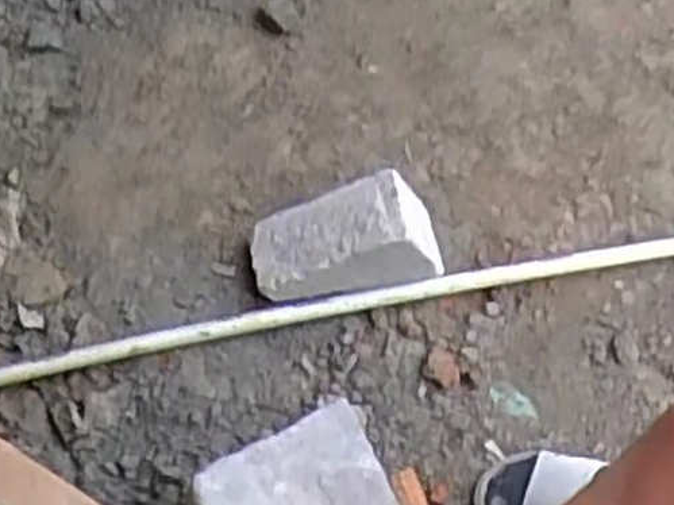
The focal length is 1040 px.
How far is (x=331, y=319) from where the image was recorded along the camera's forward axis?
123.2 centimetres

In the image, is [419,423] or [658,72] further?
[658,72]

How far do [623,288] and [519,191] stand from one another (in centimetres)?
17.5

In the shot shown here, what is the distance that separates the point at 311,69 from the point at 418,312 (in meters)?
0.371

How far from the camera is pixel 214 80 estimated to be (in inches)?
54.52

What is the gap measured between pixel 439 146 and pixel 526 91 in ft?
0.493

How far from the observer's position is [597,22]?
1.448 metres

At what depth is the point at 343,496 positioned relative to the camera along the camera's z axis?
108.1 centimetres

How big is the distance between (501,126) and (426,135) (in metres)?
0.101

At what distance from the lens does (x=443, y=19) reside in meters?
1.442

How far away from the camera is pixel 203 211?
129.6 cm

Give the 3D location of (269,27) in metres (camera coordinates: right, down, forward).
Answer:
(-0.092, -0.308, 1.426)

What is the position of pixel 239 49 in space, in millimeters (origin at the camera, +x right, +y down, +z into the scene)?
(-132, -276, 1411)

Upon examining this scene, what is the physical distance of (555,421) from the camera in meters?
1.212

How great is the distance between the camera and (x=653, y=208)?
52.68 inches

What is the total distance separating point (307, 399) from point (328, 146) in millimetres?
332

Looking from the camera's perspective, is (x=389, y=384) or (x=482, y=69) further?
(x=482, y=69)

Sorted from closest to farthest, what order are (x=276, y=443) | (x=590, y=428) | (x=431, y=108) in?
1. (x=276, y=443)
2. (x=590, y=428)
3. (x=431, y=108)

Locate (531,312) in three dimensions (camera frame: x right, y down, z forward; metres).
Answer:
(0.237, 0.073, 1.267)

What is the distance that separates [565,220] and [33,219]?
0.666 m

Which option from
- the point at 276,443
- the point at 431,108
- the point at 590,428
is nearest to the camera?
the point at 276,443

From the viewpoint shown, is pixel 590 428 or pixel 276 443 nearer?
pixel 276 443

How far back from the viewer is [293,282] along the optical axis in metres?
1.208
